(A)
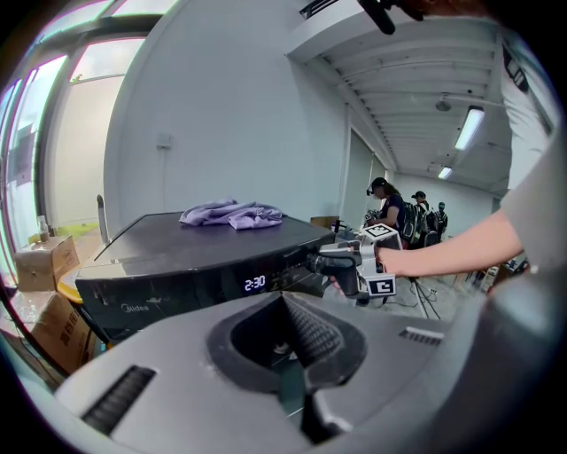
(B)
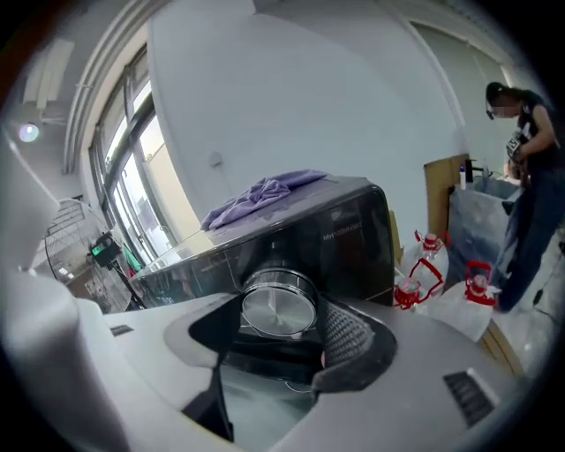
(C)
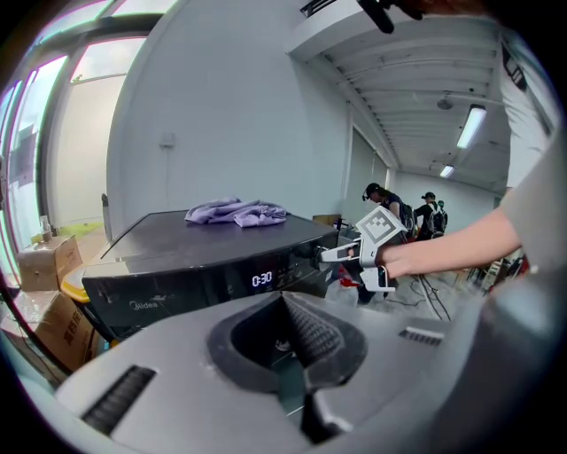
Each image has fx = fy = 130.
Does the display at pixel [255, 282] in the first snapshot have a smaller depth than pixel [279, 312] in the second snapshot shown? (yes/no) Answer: no
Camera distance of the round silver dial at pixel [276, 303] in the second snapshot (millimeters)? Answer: 86
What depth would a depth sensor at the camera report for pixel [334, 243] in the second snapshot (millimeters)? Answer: 94
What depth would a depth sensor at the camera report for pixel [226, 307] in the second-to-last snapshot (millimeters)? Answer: 72
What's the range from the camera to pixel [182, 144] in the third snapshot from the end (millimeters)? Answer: 586
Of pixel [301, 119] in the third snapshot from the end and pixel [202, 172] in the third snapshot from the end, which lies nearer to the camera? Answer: pixel [202, 172] in the third snapshot from the end
